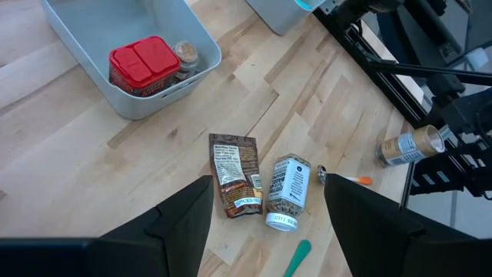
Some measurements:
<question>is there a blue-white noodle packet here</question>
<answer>No</answer>
<question>Locate a packet with one point.</question>
<answer>[234, 176]</answer>
